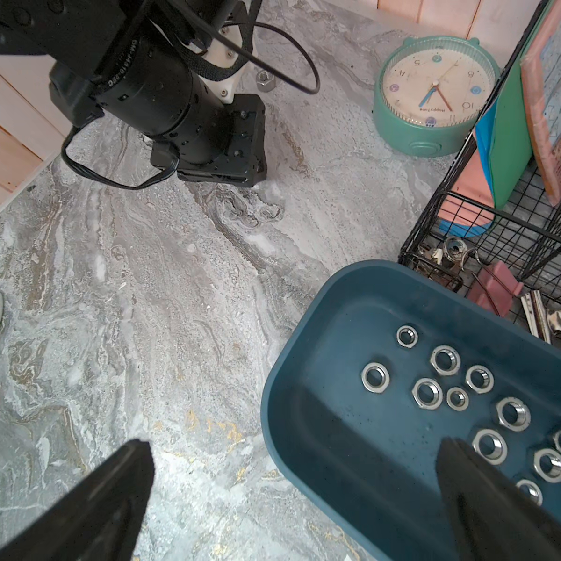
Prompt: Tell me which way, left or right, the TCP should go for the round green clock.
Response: right

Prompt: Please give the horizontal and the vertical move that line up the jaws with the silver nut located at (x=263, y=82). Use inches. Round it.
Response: left by 2, up by 5

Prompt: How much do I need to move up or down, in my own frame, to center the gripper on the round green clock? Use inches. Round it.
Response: up by 5

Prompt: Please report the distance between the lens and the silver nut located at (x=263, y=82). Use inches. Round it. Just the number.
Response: 16

